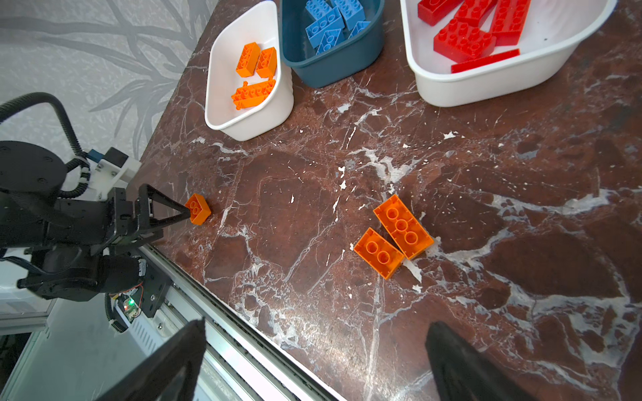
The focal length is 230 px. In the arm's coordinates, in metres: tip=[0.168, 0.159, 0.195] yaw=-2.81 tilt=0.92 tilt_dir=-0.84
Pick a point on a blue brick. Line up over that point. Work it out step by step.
Blue brick: pixel (333, 35)
Where the gripper would land: (386, 305)
Error right in the image ≈ -0.039 m
Error up in the image ≈ 0.402 m
Image right, in the arm's axes = (cos(yaw), sin(yaw)) = (cos(-2.81), sin(-2.81)) = (-0.946, -0.326)
Image up, in the arm's axes = (-sin(yaw), cos(yaw)) = (0.326, -0.946)
Move = error right * image right + error up * image up = -0.039 * (-0.946, -0.326) + 0.402 * (0.326, -0.946) = (0.168, -0.368) m
Target = tip + move = (0.168, 0.159) + (0.168, -0.368) = (0.336, -0.209) m
Length of the move = sqrt(0.168^2 + (-0.368)^2) = 0.405 m
Lined up already (within 0.02 m)? 0.405 >= 0.02, so no
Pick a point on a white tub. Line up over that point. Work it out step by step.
White tub: pixel (560, 21)
Where the gripper would land: (386, 305)
Error right in the image ≈ 0.218 m
Error up in the image ≈ 0.273 m
Image right, in the arm's axes = (cos(yaw), sin(yaw)) = (cos(-2.81), sin(-2.81)) = (-0.946, -0.326)
Image up, in the arm's axes = (-sin(yaw), cos(yaw)) = (0.326, -0.946)
Move = error right * image right + error up * image up = 0.218 * (-0.946, -0.326) + 0.273 * (0.326, -0.946) = (-0.117, -0.329) m
Target = tip + move = (0.168, 0.159) + (-0.117, -0.329) = (0.051, -0.170) m
Length of the move = sqrt((-0.117)^2 + (-0.329)^2) = 0.349 m
Lined up already (within 0.02 m)? 0.349 >= 0.02, so no
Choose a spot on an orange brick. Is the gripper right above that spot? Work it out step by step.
Orange brick: pixel (409, 234)
Where the gripper would land: (386, 305)
Error right in the image ≈ 0.035 m
Error up in the image ≈ 0.068 m
Image right, in the arm's axes = (cos(yaw), sin(yaw)) = (cos(-2.81), sin(-2.81)) = (-0.946, -0.326)
Image up, in the arm's axes = (-sin(yaw), cos(yaw)) = (0.326, -0.946)
Move = error right * image right + error up * image up = 0.035 * (-0.946, -0.326) + 0.068 * (0.326, -0.946) = (-0.011, -0.076) m
Target = tip + move = (0.168, 0.159) + (-0.011, -0.076) = (0.157, 0.083) m
Length of the move = sqrt((-0.011)^2 + (-0.076)^2) = 0.077 m
Lined up (within 0.02 m)? 0.077 >= 0.02, so no
